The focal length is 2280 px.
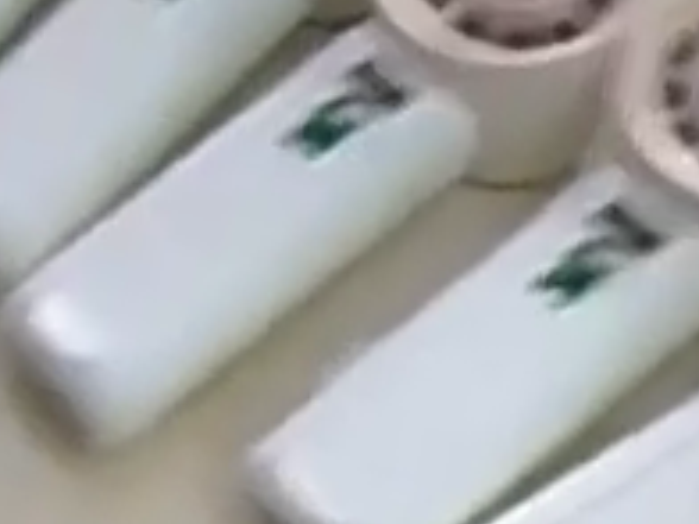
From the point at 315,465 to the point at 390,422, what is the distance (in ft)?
0.058

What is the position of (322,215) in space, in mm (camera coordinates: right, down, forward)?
(-5, -9, 463)

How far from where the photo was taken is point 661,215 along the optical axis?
45.5 centimetres

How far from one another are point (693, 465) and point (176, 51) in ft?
0.465

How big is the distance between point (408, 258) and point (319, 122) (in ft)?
0.121

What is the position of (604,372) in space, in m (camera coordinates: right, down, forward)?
(0.049, 0.021, 0.447)

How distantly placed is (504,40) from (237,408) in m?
0.094

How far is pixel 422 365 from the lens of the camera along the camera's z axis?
0.444 metres

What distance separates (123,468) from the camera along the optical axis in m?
0.449

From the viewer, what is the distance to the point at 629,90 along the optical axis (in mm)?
463

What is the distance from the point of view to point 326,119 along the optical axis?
469 mm

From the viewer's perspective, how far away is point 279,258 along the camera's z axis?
0.458m

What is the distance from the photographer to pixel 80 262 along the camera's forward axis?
0.451 meters

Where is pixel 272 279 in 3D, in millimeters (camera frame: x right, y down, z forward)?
(-15, 4, 457)

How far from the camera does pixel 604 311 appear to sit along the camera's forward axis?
44.8 centimetres

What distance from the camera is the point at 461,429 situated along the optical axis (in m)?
0.438
